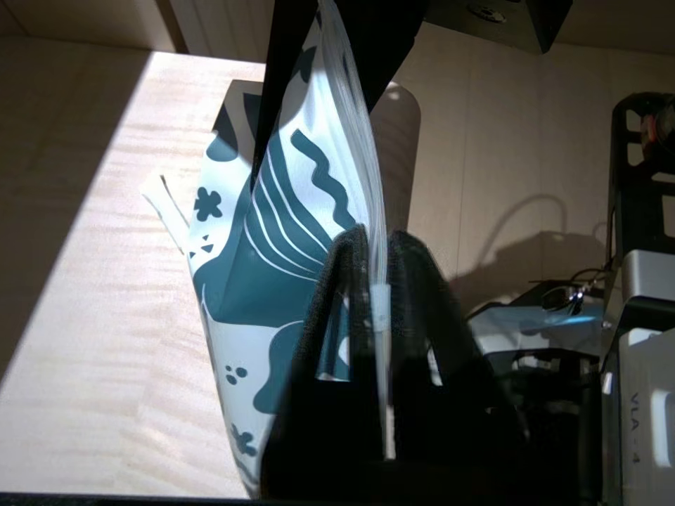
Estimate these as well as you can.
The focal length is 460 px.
### The point at 489,164 vs the point at 61,485: is the first one farther from the camera?
Yes.

### Depth to the point at 78,485, please. Report lengths in meters.
Depth: 0.235 metres.

### Which one is more distant from the lens: the point at 176,432 or the point at 332,62?
Looks like the point at 176,432.

